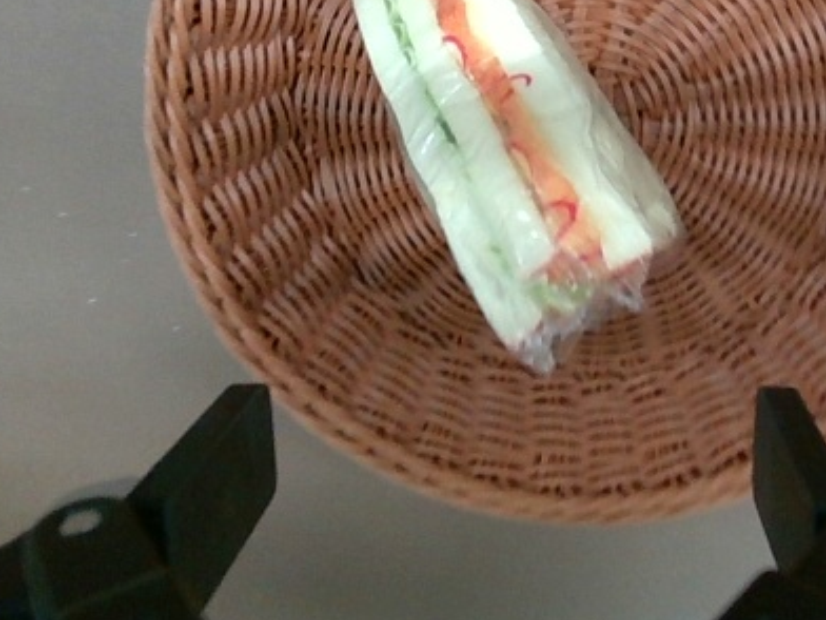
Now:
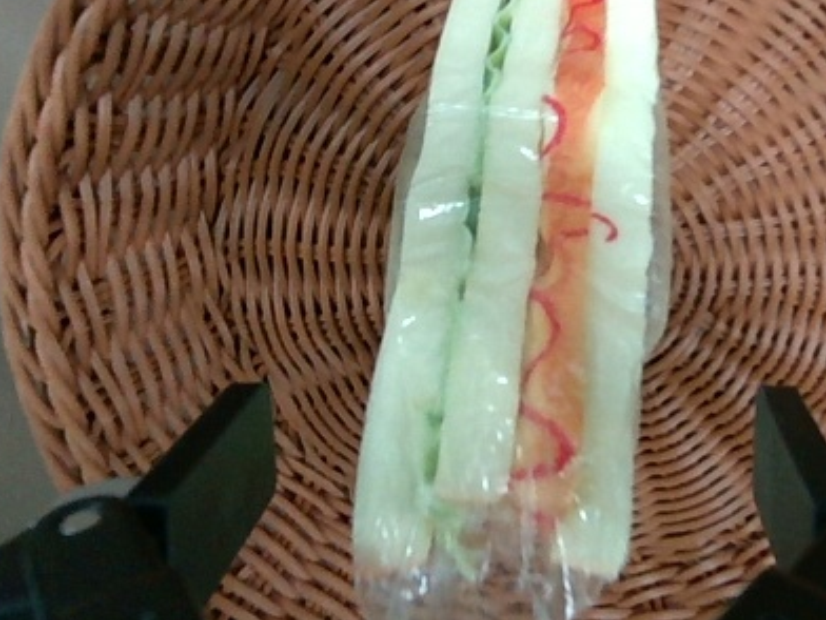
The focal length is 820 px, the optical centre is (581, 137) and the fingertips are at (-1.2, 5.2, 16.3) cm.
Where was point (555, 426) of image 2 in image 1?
[561, 200]
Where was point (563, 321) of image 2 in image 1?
[530, 146]
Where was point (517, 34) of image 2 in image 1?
[406, 18]
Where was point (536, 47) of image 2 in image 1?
[421, 16]
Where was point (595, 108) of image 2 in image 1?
[470, 20]
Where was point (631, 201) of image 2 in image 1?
[526, 54]
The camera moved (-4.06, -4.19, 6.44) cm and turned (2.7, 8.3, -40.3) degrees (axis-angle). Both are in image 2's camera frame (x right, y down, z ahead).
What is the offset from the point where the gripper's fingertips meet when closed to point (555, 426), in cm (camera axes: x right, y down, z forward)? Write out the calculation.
Same point in image 1: (561, 200)
Lens distortion: small
Corrected for the turn = (561, 200) rotated by (-2.7, -8.3, 40.3) degrees = (400, 168)
Shift in y = 168 - 426 = -258 px
Pixels from centre = 168 - 137 = 31 px
Depth = (focal length * move down - pixels from centre * move ahead) / shift = (820 * (-4.19) - 31 * 6.44) / (-258) = (-3435.8 - 199.64) / (-258) = -3635.44 / (-258) = 14.1 cm
Right of the camera = (x - centre x) * depth / focal length = (555 - 581) * 14.1 / 820 = -0.4 cm
Down from the camera = (y - centre y) * depth / focal length = (426 - 137) * 14.1 / 820 = 5.0 cm
Offset = (right, down, depth) - fingertips = (-0.4, 5.0, 14.1) - (-1.2, 5.2, 16.3) = (0.8, -0.2, -2.2) cm
If I closed now, would that point be between the fingertips? yes
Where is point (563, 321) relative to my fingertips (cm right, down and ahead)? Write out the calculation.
Same point in image 1: (530, 146)
Lens distortion: small
Corrected for the turn = (530, 146) rotated by (-2.7, -8.3, 40.3) degrees = (412, 106)
Shift in y = 106 - 321 = -215 px
Pixels from centre = 106 - 137 = -31 px
Depth = (focal length * move down - pixels from centre * move ahead) / shift = (820 * (-4.19) - (-31) * 6.44) / (-215) = (-3435.8 - (-199.64)) / (-215) = -3236.16 / (-215) = 15.1 cm
Right of the camera = (x - centre x) * depth / focal length = (563 - 581) * 15.1 / 820 = -0.3 cm
Down from the camera = (y - centre y) * depth / focal length = (321 - 137) * 15.1 / 820 = 3.4 cm
Offset = (right, down, depth) - fingertips = (-0.3, 3.4, 15.1) - (-1.2, 5.2, 16.3) = (0.9, -1.8, -1.2) cm
If I closed now, would that point be between the fingertips? no
